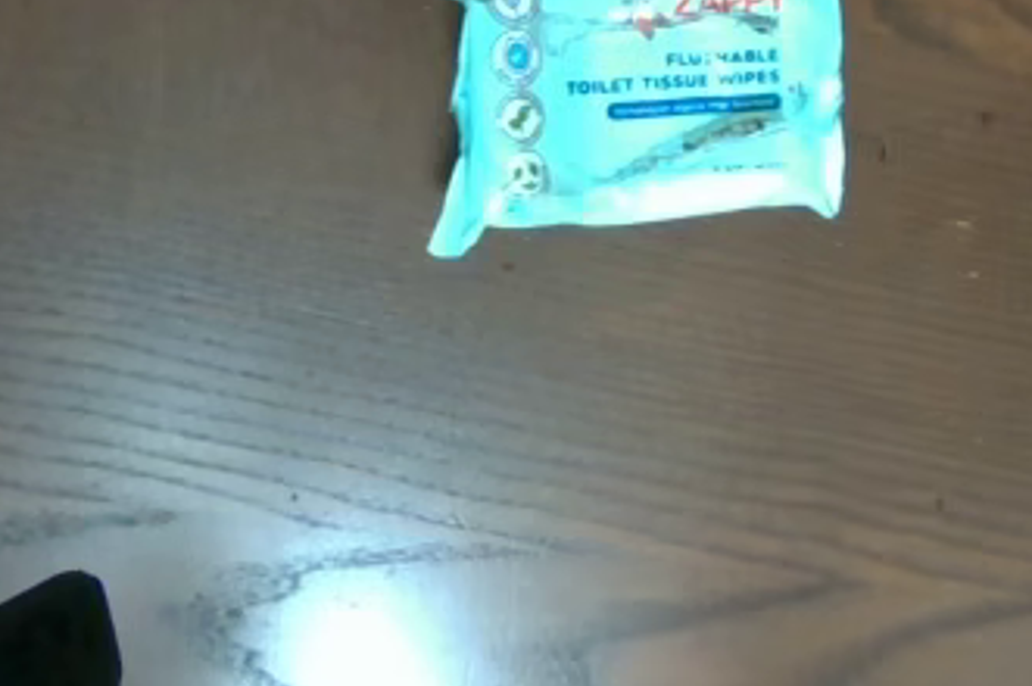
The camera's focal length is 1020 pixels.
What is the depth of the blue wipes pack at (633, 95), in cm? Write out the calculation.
Actual size ≈ 11.0 cm
Opposite edges: (453, 112), (841, 76)
Apparent size = √((841 − 453)² + (112 − 76)²) = 390 px
Depth = focal length × actual size ÷ apparent size = 1020 × 11.0 ÷ 390 = 28.8 cm
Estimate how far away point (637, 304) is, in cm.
31.8
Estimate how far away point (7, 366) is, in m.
0.281
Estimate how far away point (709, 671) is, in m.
0.346
